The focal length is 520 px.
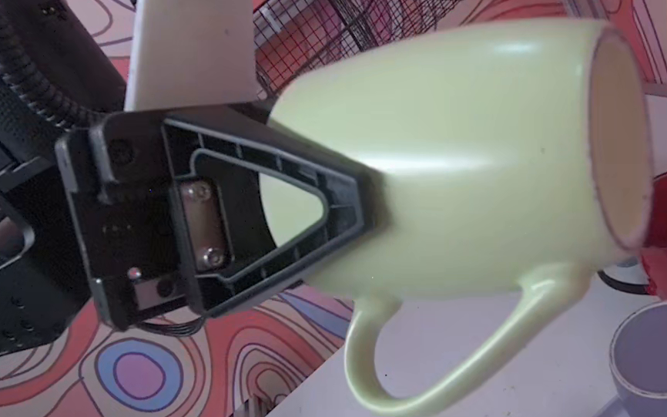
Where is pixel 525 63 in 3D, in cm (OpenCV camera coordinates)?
(4.8, -3.3, 12.3)

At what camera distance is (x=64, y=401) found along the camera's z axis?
2.527 feet

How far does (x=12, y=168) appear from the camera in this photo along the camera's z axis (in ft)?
0.821

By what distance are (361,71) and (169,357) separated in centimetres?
70.7

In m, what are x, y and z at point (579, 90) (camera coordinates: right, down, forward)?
(0.058, -0.026, 0.115)

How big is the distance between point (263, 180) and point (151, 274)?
0.181ft

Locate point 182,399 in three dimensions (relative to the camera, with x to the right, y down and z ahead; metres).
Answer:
(-0.215, 0.266, 0.798)

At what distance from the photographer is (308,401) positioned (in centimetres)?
70.4

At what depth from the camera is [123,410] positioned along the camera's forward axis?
78.7cm

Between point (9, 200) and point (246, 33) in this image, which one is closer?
point (246, 33)

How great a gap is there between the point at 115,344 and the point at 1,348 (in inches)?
19.40

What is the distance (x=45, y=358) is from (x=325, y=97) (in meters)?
0.730

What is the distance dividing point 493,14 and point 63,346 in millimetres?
724

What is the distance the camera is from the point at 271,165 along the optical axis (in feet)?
0.522

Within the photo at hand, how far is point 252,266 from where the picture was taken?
0.553 ft

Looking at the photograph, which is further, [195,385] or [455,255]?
[195,385]

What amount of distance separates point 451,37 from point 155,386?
75.8 cm

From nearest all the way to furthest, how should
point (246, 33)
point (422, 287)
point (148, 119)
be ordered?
point (422, 287) → point (148, 119) → point (246, 33)

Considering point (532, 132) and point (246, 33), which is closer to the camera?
point (532, 132)

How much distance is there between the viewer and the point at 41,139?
9.25 inches

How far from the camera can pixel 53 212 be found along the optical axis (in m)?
0.273

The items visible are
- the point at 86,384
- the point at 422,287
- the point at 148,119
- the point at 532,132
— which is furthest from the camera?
the point at 86,384

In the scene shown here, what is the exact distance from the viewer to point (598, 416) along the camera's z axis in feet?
1.270
